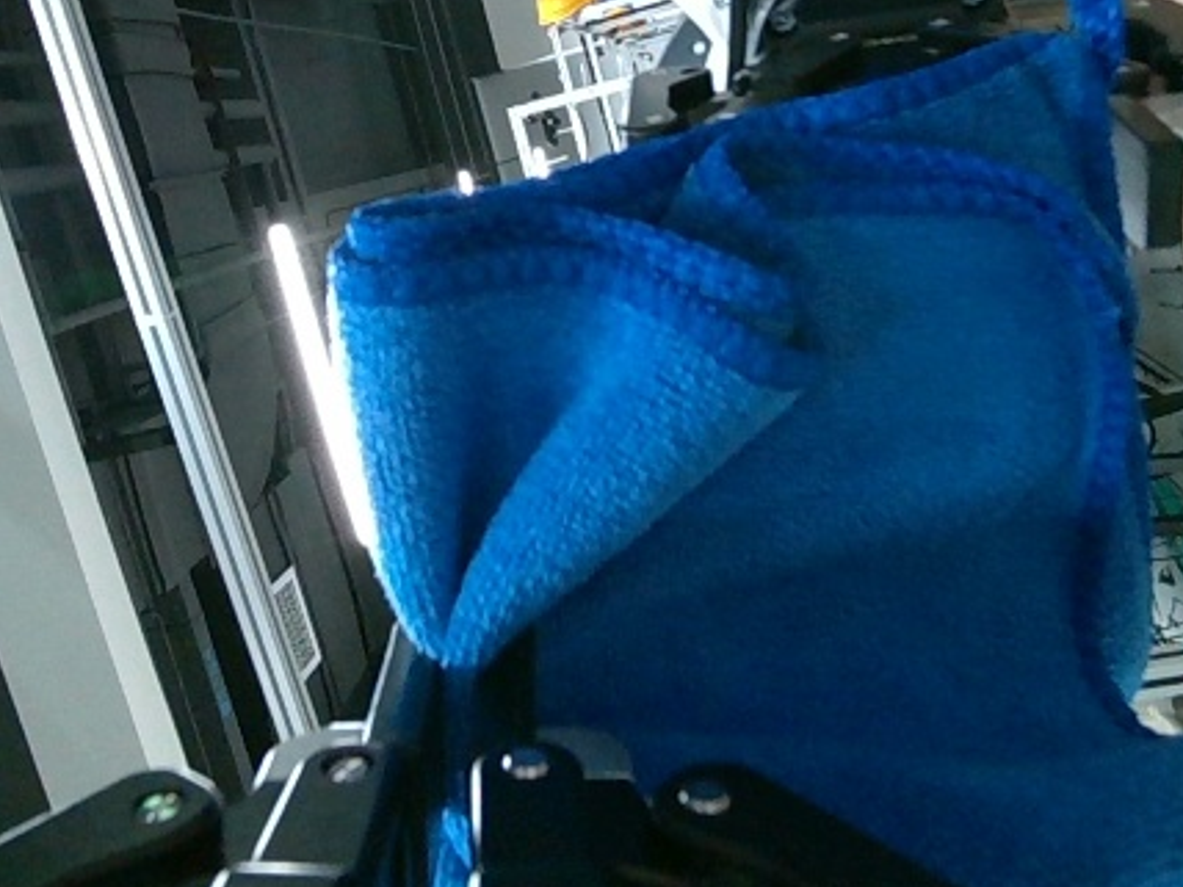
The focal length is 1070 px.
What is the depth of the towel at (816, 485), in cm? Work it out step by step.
Physical size ≈ 10.4 cm
Endpoints: (376, 558), (1139, 432)
Apparent size = √((1139 - 376)² + (558 - 432)²) = 773 px
Depth = focal length × physical size / apparent size = 1070 × 10.4 / 773 = 14.4 cm
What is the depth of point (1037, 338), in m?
0.15
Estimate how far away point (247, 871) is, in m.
0.09
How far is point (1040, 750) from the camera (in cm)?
13.7
